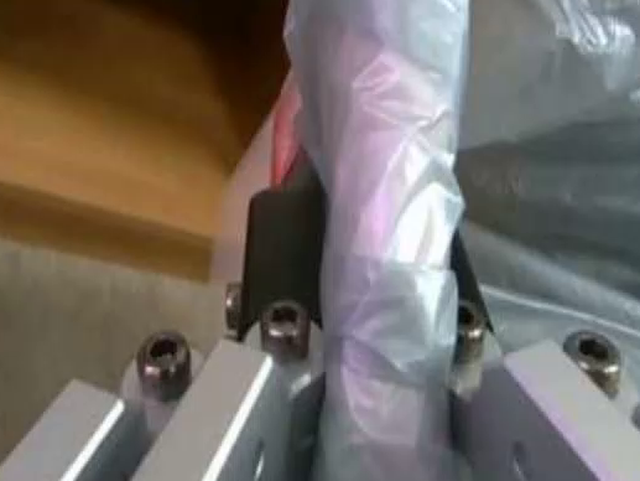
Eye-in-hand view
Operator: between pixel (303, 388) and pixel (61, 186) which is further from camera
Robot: Pixel (61, 186)
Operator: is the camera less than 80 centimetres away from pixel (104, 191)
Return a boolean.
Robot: True
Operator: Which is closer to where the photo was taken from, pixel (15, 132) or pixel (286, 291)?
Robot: Pixel (286, 291)
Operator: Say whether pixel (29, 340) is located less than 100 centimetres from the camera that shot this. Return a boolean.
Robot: True
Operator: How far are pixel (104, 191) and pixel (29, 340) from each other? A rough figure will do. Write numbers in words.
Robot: Ten centimetres
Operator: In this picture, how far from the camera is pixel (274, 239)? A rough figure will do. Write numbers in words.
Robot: Twelve centimetres
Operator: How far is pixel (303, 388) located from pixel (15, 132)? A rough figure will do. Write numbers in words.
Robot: Forty-one centimetres
